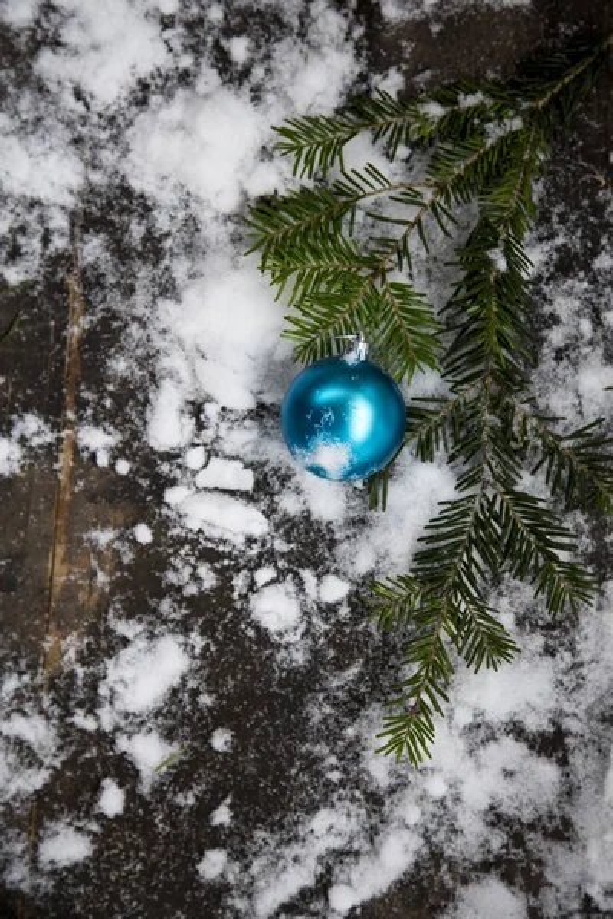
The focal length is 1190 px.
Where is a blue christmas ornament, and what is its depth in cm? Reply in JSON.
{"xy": [344, 415], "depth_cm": 56.3}
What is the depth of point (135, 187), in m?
0.647
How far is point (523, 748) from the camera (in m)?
0.665
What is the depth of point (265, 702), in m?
0.656
